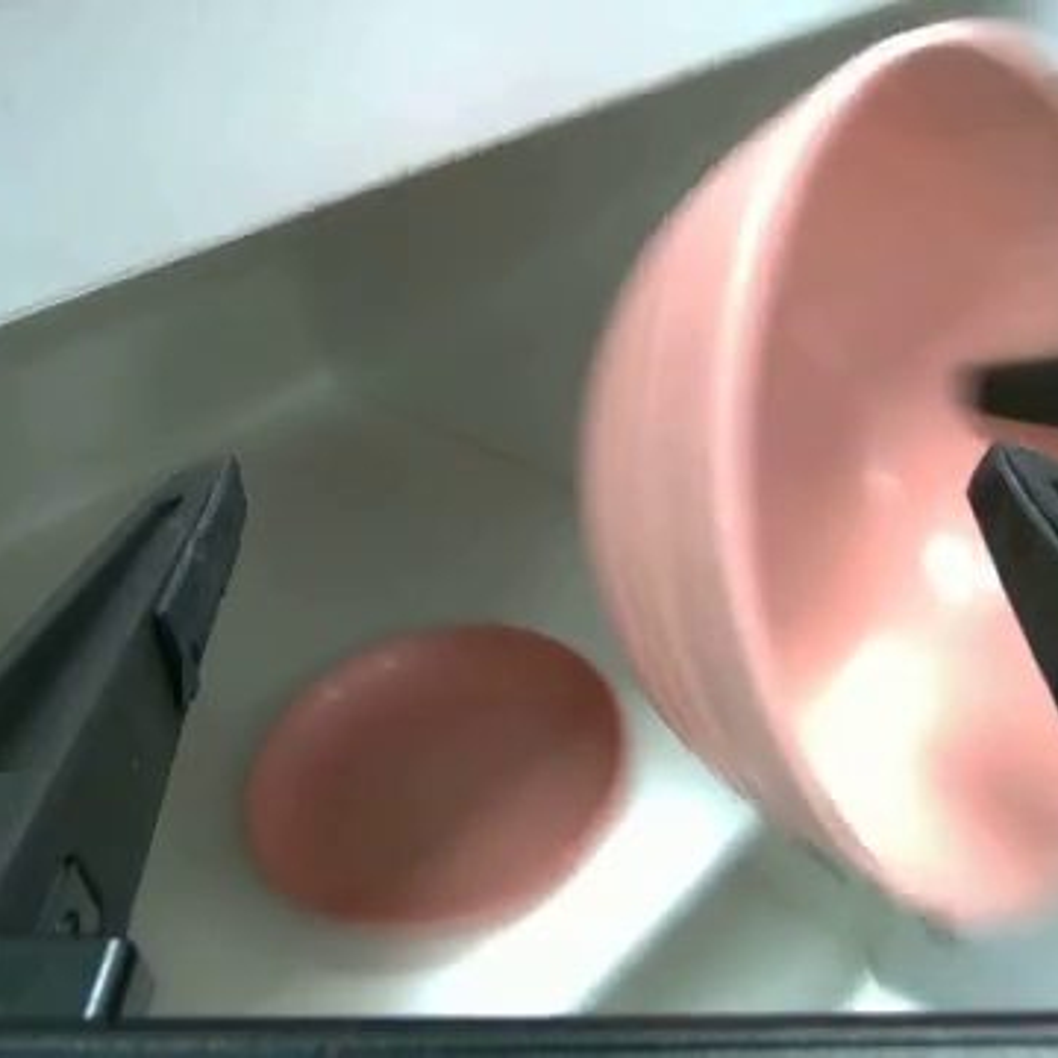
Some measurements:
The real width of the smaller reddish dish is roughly 172 mm.
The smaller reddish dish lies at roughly 431 mm from the camera.
